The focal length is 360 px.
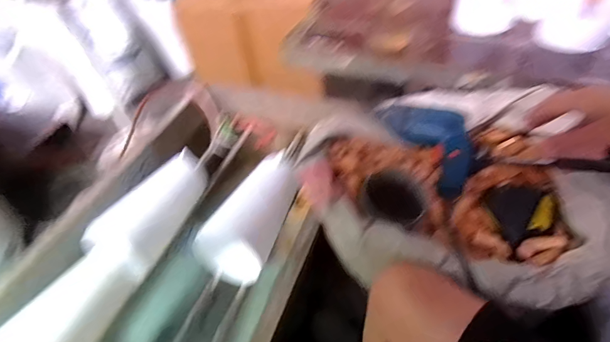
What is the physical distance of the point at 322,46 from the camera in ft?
2.621

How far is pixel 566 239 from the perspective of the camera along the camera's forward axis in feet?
1.760

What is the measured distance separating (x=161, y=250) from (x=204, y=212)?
0.261 m

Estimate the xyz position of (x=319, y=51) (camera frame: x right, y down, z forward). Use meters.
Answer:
(0.032, -0.269, 0.811)

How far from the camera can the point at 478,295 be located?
49.0 centimetres

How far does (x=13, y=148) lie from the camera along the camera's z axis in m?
1.357

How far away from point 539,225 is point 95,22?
195.2 cm

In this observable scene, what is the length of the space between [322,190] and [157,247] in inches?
13.56

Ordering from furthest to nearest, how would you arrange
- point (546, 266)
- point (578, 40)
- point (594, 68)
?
point (578, 40) → point (594, 68) → point (546, 266)

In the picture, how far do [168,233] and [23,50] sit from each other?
1431mm

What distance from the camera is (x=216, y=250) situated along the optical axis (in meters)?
0.689

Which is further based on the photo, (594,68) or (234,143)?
(234,143)

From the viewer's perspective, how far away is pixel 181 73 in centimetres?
193.6

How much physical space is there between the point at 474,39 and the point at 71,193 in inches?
60.53

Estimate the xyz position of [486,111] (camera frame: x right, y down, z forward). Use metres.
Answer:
(0.337, -0.111, 0.669)

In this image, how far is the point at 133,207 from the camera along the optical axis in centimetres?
69.2

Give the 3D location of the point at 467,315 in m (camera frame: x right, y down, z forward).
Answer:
(0.211, 0.188, 0.468)

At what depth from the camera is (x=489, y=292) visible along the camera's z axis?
0.494 meters

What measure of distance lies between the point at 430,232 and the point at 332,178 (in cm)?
18.0

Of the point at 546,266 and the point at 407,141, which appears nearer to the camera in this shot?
the point at 546,266

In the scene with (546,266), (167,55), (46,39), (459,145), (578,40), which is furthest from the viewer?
(167,55)

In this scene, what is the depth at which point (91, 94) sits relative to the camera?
70.11 inches

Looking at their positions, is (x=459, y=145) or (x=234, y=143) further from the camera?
(x=234, y=143)
